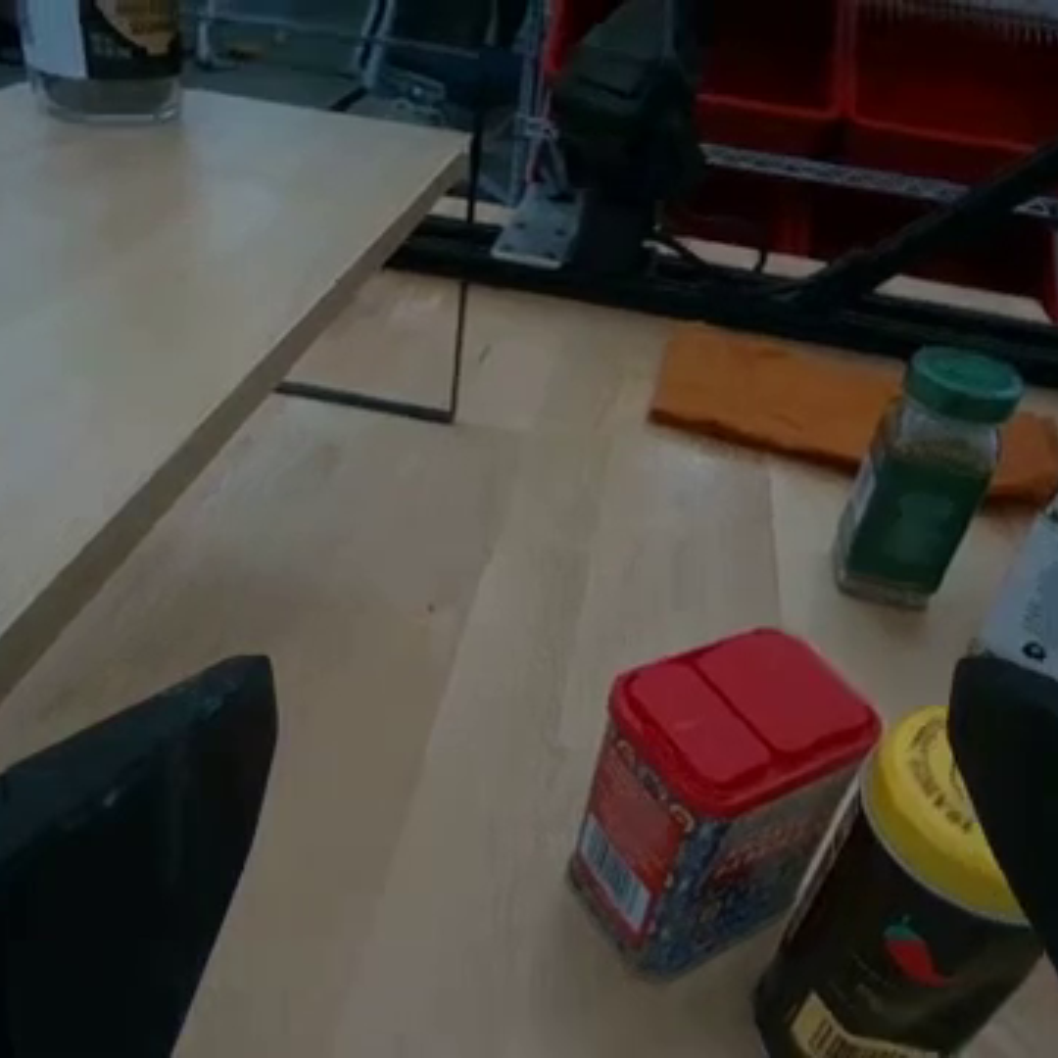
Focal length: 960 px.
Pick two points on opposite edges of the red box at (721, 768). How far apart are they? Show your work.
Actual span ≈ 10.2 cm
Opposite edges: (640, 967), (778, 630)
Span in the image = √((778 − 640)² + (967 − 630)²) = 364 px
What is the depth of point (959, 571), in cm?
45.8
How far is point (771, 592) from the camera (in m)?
0.43
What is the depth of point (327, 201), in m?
0.33
